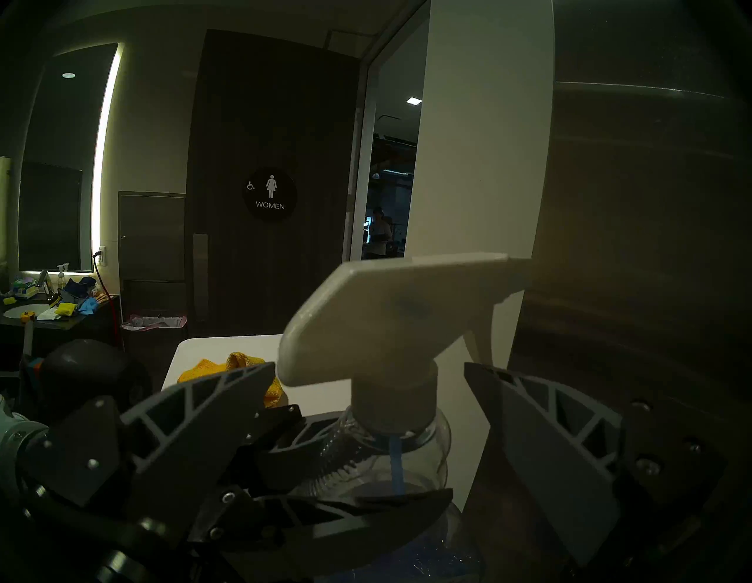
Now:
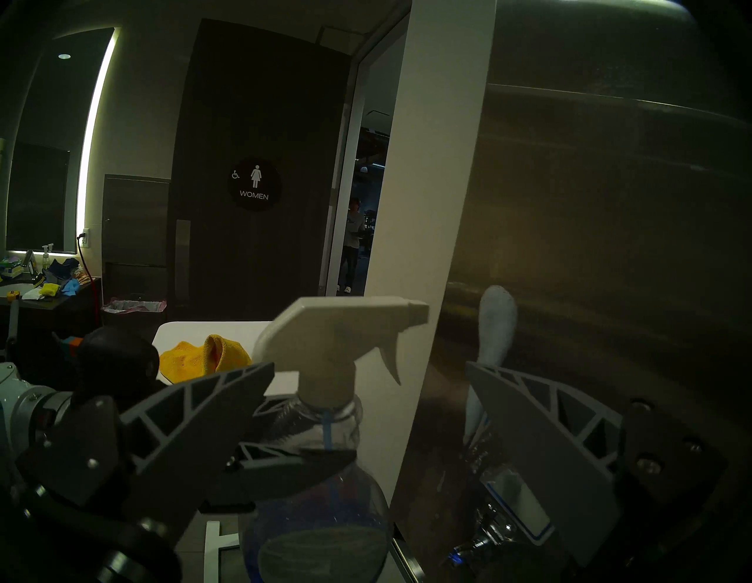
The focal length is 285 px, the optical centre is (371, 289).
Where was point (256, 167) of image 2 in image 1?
[271, 177]
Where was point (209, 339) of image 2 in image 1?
[232, 357]
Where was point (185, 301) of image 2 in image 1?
[205, 316]
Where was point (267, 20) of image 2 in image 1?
[273, 27]
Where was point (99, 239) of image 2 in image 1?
[116, 256]
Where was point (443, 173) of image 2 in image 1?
[492, 158]
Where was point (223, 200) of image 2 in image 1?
[239, 212]
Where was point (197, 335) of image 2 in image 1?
[219, 352]
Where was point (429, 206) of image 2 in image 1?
[477, 197]
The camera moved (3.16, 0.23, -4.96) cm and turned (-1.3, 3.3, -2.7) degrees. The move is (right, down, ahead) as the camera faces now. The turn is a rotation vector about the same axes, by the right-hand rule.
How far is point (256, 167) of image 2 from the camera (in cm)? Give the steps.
In image 1: (271, 177)
Lens distortion: small
With the camera's turn undone = (271, 177) rotated by (1.3, -3.3, 2.7) degrees = (257, 162)
Shift in y = 162 - 167 = -5 px, too small to triangulate
Depth by eye: about 156.7 cm
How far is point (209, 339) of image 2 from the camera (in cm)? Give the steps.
In image 1: (232, 357)
Lens distortion: small
With the camera's turn undone = (232, 357) rotated by (1.3, -3.3, 2.7) degrees = (209, 345)
Shift in y = 345 - 339 = 6 px, too small to triangulate
Depth by eye: about 57.3 cm
